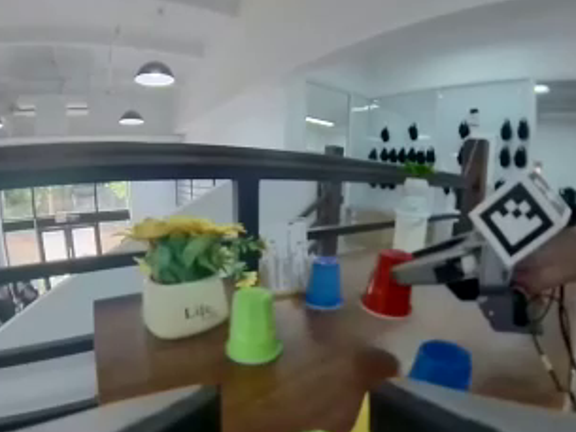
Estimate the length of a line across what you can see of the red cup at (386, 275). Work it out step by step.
Actual size ~ 9.0 cm
Opposite edges: (385, 317), (388, 249)
Size in pixels = sqrt((388 - 385)**2 + (317 - 249)**2) = 68 px
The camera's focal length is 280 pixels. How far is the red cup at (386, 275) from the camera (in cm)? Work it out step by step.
Depth = focal length * actual size / size in pixels = 280 * 9.0 / 68 = 37.1 cm
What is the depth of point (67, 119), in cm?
428.0
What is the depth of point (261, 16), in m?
3.041
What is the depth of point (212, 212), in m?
2.126
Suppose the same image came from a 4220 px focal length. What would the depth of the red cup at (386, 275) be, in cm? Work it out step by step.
Depth = focal length * actual size / size in pixels = 4220 * 9.0 / 68 = 558.5 cm
